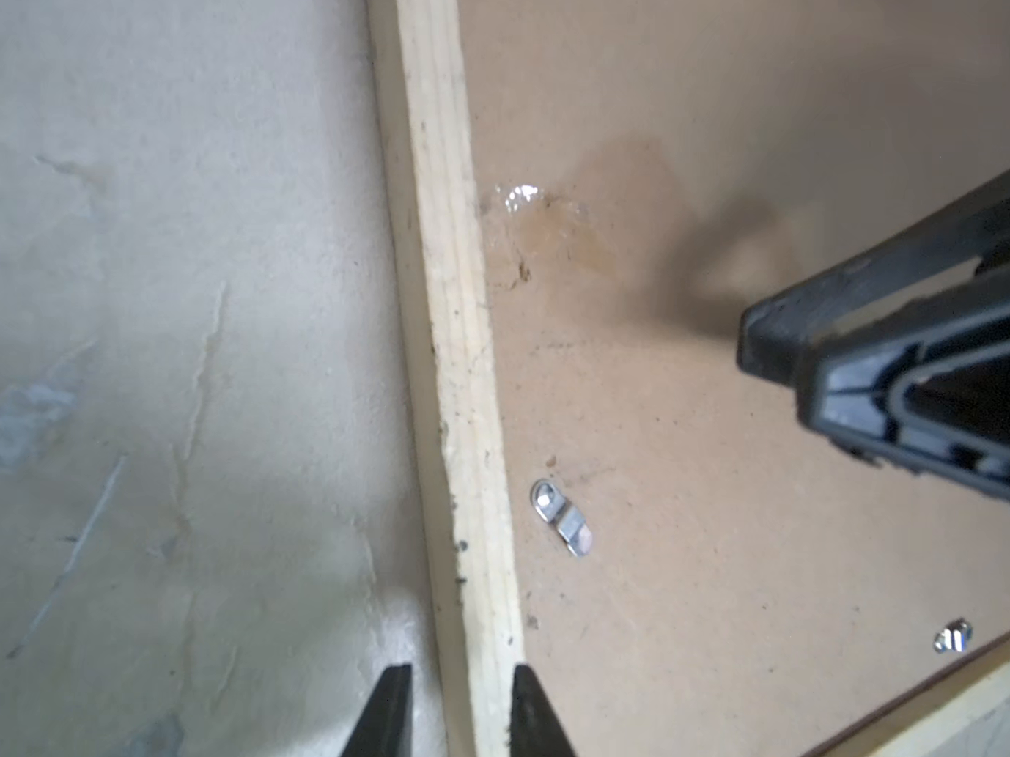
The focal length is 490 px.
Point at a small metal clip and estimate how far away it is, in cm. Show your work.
Position in the image: (556, 511)
Edge pixels: (535, 483), (590, 549)
Apparent span = √((590 - 535)² + (549 - 483)²) = 86 px
True span ≈ 2.4 cm
Depth = focal length × true span / apparent span = 490 × 2.4 / 86 = 13.7 cm
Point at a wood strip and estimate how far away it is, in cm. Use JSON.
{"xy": [415, 32], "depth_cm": 10.4}
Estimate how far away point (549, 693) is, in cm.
13.2
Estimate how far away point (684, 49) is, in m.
0.148
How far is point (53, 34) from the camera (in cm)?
9.7
